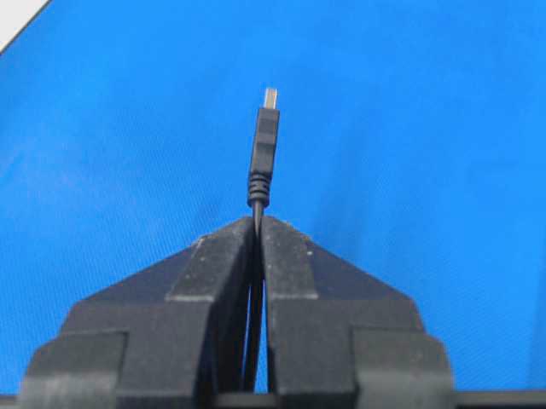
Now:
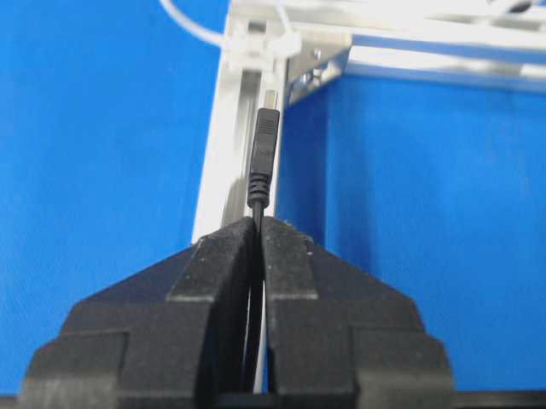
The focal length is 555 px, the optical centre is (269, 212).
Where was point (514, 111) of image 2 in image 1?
out of view
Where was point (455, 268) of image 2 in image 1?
out of view
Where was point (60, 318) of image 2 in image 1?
[454, 302]
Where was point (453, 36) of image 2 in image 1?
out of view
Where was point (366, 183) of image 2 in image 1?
out of view
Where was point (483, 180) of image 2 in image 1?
out of view
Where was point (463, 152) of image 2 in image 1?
out of view
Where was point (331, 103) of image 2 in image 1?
out of view
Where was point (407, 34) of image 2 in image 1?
out of view
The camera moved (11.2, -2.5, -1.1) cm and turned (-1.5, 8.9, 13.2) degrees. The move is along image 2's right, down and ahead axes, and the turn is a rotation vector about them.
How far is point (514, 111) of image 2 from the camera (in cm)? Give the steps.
In image 1: out of view, so can't triangulate
Depth by eye ≈ 24.2 cm
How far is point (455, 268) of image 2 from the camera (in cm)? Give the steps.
In image 1: out of view, so can't triangulate
Depth by eye ≈ 20.7 cm
